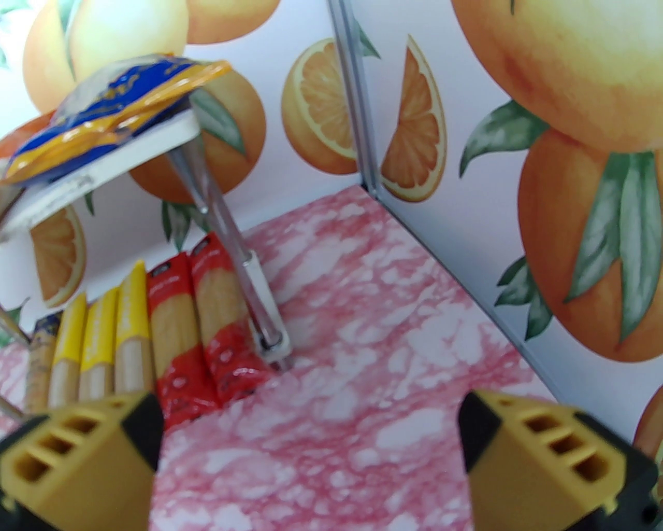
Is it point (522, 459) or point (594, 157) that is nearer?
point (522, 459)

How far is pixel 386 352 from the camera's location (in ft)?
1.42

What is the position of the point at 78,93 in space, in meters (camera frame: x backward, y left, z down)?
(-0.234, 0.213, -0.144)

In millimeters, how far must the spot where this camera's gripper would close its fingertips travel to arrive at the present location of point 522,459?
58

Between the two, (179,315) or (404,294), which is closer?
(179,315)

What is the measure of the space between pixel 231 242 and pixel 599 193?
13.57 inches

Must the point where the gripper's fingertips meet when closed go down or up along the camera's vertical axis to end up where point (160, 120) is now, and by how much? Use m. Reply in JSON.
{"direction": "up", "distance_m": 0.140}

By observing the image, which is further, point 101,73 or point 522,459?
point 101,73

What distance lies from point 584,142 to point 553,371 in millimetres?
318

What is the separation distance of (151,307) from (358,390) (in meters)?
0.30

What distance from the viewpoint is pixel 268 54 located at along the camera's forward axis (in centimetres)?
51.6

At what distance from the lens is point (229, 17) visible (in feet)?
1.48

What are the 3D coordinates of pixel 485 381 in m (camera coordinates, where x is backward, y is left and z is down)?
(-0.364, -0.216, 0.162)

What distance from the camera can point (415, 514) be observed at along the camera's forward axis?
26.9 centimetres

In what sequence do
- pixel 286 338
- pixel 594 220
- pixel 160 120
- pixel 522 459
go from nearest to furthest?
pixel 522 459 → pixel 160 120 → pixel 594 220 → pixel 286 338

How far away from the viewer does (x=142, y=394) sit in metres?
0.08

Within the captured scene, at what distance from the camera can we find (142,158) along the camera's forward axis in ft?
0.68

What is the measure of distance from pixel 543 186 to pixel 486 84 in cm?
12.9

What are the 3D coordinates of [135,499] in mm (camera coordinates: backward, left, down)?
(-66, 49, 70)

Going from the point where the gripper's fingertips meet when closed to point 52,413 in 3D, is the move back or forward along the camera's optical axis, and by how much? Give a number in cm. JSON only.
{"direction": "back", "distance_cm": 2.9}

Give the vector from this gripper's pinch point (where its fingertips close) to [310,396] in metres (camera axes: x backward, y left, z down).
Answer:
(-0.318, 0.002, 0.134)

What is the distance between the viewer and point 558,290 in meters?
0.33

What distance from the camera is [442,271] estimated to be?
1.663 feet

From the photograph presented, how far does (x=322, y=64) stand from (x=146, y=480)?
24.94 inches

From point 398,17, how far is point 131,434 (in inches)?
20.59

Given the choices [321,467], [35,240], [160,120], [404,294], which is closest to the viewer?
[160,120]

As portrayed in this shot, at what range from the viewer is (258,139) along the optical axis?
1.992 ft
